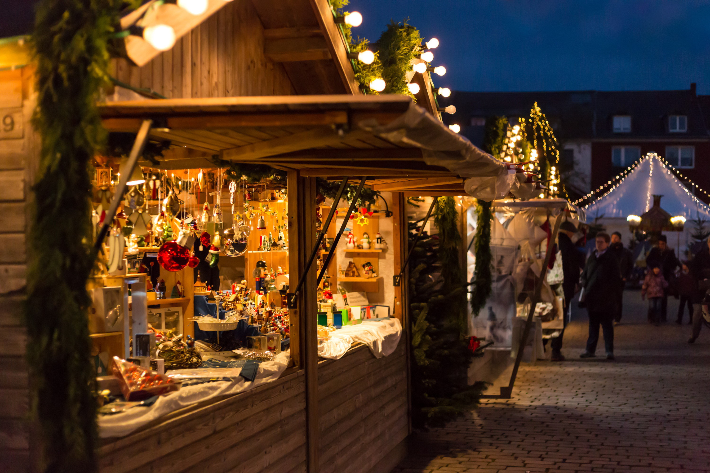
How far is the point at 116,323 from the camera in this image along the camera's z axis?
3619mm

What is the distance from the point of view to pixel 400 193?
21.4ft

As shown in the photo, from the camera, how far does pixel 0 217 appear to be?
2693mm

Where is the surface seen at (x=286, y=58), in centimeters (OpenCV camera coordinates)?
(-53, -138, 498)

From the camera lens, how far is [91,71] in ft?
8.09

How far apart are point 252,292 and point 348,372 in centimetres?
138

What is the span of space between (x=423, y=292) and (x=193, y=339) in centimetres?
285

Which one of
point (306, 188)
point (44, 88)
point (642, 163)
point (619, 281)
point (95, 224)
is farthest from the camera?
point (642, 163)

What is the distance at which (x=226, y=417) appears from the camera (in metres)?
3.55

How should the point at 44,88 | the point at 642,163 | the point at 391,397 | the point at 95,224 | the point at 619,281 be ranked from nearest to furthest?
the point at 44,88 → the point at 95,224 → the point at 391,397 → the point at 619,281 → the point at 642,163

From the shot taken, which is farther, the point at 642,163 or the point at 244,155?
the point at 642,163

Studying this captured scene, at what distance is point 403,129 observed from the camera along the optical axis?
265cm

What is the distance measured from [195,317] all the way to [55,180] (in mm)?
2749

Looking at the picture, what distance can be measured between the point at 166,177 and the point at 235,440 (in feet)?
5.92

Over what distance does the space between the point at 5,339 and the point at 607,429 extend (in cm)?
605

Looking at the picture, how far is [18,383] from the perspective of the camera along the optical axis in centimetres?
268

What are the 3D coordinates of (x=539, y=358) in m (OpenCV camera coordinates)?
(3.13, 2.07, 10.87)

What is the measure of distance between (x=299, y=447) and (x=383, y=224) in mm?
3051

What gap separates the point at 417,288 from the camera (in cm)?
695

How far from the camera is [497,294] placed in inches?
356

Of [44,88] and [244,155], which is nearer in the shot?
[44,88]

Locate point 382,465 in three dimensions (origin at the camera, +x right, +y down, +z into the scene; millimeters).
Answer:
(239, 2018, 5660)
